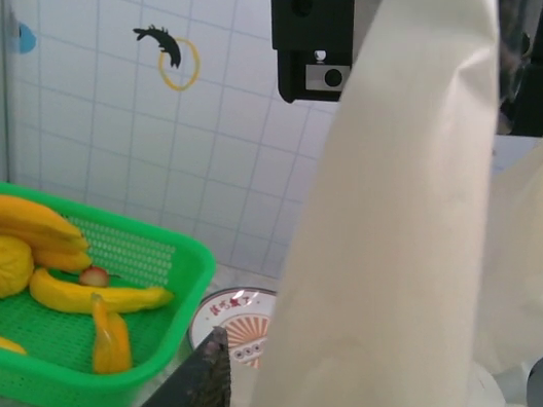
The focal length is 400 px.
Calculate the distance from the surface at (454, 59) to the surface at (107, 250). 586 millimeters.
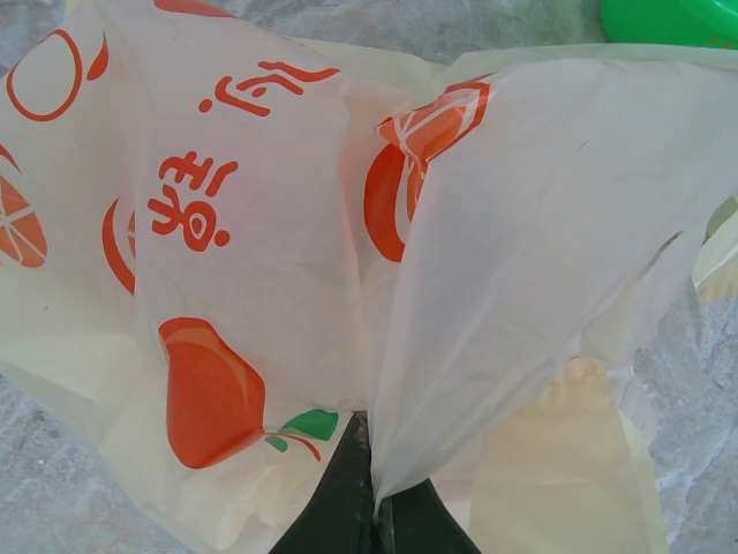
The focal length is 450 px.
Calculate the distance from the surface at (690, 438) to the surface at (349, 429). 279 millimeters.
